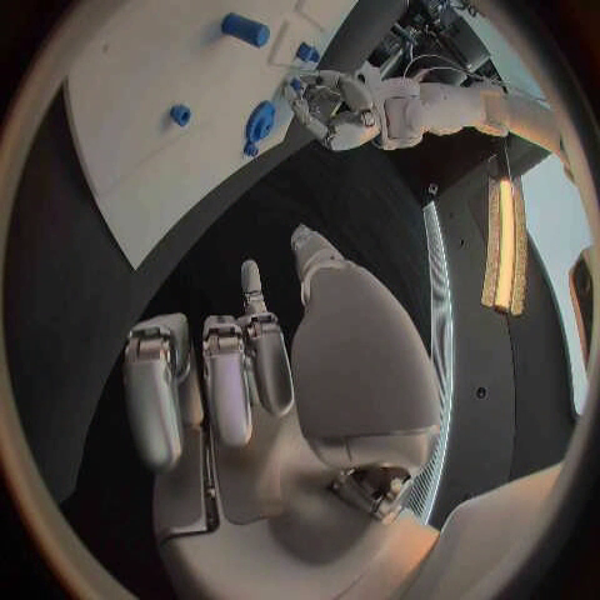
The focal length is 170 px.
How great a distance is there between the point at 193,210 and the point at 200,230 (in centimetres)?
5.2

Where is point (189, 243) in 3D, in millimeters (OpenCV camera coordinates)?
(-204, -87, 277)

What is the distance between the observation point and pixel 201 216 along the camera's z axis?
276mm

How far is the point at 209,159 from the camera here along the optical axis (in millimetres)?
178

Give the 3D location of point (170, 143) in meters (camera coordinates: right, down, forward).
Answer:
(-0.120, -0.120, 0.106)

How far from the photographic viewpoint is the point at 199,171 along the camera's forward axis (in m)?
0.176

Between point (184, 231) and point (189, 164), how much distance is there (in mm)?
126

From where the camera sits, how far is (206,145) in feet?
0.509

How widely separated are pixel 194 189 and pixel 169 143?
0.290 feet

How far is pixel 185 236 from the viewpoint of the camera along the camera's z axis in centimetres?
25.9

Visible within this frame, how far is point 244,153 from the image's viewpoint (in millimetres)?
242

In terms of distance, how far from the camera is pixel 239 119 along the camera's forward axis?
0.557 feet

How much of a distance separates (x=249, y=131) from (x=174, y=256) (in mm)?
212

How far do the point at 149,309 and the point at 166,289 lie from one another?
0.146ft

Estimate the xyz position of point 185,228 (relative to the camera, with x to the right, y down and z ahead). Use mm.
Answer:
(-194, -101, 248)

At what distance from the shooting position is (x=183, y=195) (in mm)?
176

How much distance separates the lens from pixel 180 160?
0.134 metres
